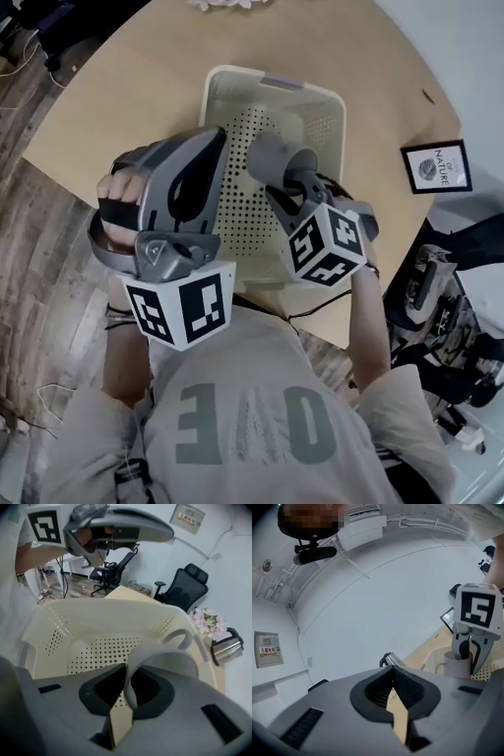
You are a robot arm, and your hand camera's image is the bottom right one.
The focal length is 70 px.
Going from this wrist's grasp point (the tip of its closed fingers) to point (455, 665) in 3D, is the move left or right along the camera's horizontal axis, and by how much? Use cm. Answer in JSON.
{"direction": "right", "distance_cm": 14.9}

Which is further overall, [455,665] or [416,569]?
[416,569]

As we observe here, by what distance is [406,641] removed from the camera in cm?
91.2

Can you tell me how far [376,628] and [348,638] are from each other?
0.435 metres

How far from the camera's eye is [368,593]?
1.052 metres

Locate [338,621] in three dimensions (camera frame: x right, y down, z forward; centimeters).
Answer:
(-61.8, -13.9, 111.4)

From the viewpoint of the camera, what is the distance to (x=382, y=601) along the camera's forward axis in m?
1.005

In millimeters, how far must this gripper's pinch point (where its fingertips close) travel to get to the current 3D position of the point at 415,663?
600

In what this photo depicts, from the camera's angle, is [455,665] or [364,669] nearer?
[455,665]

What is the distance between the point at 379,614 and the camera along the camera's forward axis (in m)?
1.003

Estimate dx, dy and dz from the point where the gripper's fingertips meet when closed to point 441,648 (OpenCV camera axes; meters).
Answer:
(0.260, 0.034, 0.151)

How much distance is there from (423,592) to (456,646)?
110.0 centimetres

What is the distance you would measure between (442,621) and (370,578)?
3.814 ft

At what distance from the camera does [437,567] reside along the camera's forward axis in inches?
33.94

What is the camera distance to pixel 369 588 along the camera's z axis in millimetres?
1055

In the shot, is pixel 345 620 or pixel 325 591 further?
pixel 325 591

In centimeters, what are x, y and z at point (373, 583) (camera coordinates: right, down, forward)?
(-8.2, -71.9, 105.0)

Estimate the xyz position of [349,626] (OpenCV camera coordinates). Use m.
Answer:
(-0.413, -0.053, 1.072)

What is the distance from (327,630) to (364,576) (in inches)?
42.26

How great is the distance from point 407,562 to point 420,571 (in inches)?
11.80

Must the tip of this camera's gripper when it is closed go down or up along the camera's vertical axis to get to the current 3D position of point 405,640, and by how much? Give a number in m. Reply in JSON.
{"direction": "down", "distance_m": 0.087}

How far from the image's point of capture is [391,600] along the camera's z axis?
982mm

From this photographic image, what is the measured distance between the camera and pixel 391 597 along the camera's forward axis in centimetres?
98.5

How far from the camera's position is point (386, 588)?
1.006 metres

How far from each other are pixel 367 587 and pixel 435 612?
1079 mm
